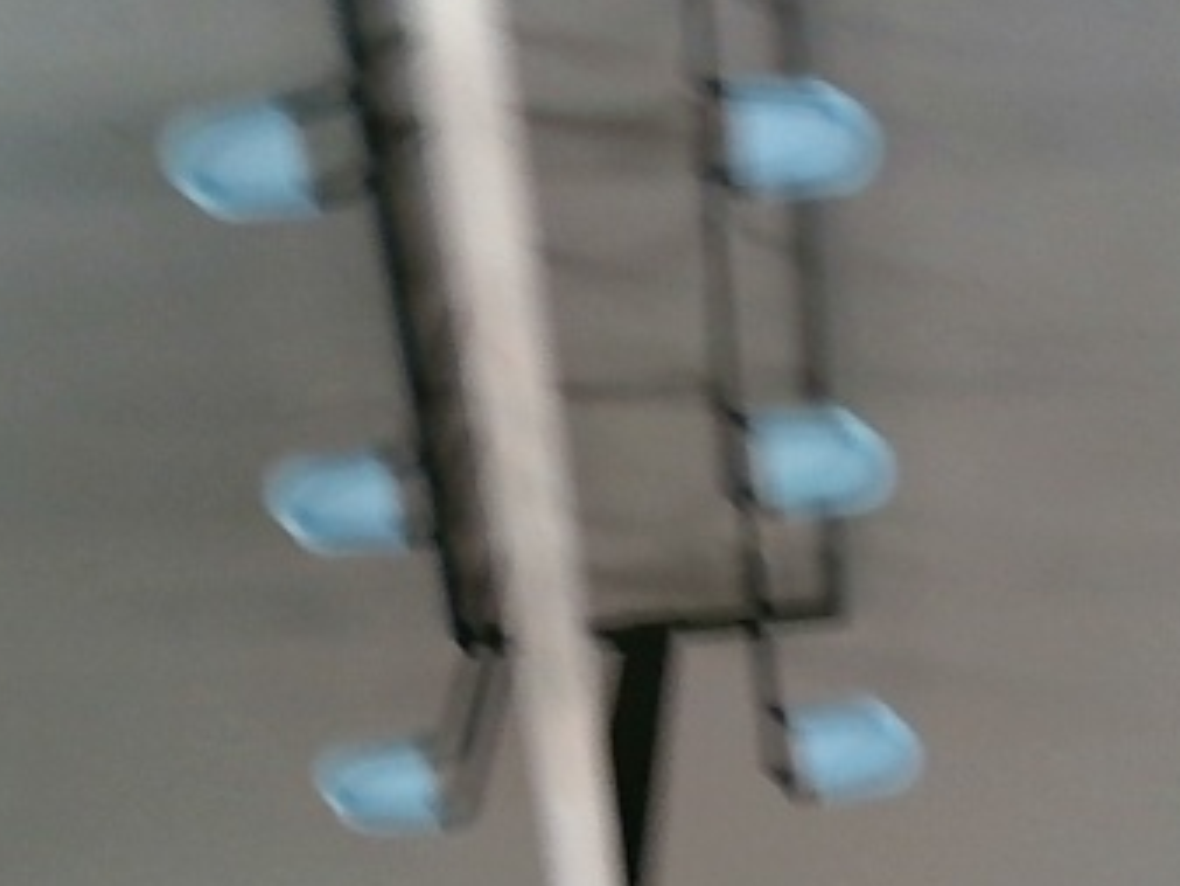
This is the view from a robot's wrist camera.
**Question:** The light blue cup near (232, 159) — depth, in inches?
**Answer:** approx. 10.2 inches

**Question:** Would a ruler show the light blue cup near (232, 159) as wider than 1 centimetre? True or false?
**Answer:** true

